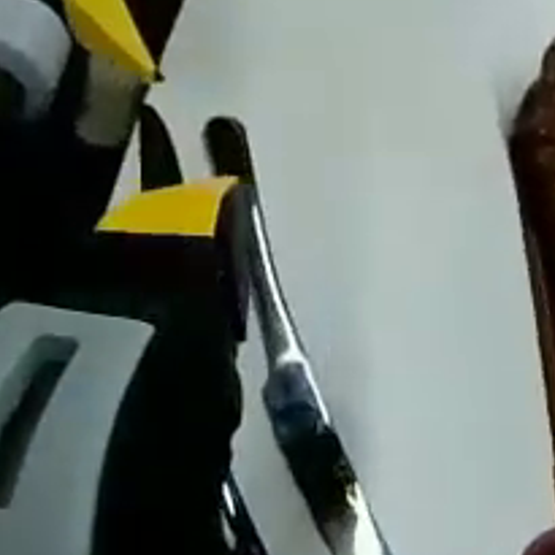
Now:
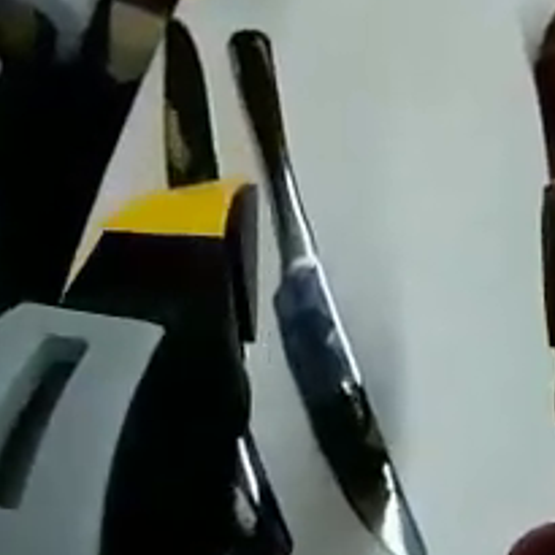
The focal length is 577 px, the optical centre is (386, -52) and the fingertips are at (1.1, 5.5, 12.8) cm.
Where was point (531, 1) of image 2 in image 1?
[506, 70]
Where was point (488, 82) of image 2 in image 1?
[460, 155]
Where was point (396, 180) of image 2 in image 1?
[374, 266]
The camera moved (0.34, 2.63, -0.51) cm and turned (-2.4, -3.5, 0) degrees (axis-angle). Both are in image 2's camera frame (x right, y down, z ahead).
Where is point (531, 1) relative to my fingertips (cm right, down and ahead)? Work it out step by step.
Match in image 1: (506, 70)
Lens distortion: small
Without the rotation = (506, 70) rotated by (2.4, 3.5, 0) degrees = (542, 47)
Disparity in y = 47 − 1 = 46 px
Pixels from centre = 47 − (-52) = 99 px
Depth = (focal length × move down − pixels from centre × move ahead) / disparity = (577 × 2.63 − 99 × (-0.51)) / 46 = (1517.51 − (-50.49)) / 46 = 1568 / 46 = 34.1 cm
Right of the camera ≈ 8.8 cm
Down from the camera ≈ 3.2 cm
From the fingertips = (right, down, depth) − fingertips = (8.8, 3.2, 34.1) − (1.1, 5.5, 12.8) = (7.7, -2.3, 21.3) cm
Between the fingers? no
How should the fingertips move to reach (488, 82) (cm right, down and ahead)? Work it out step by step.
Match in image 1: (460, 155)
Lens distortion: too large to triangulate
Estimated depth ≈ 26.9 cm
Right of the camera ≈ 4.9 cm
Down from the camera ≈ 6.5 cm
From the fingertips = (right, down, depth) − fingertips = (4.9, 6.5, 26.9) − (1.1, 5.5, 12.8) = (3.8, 1.0, 14.1) cm
Between the fingers? no
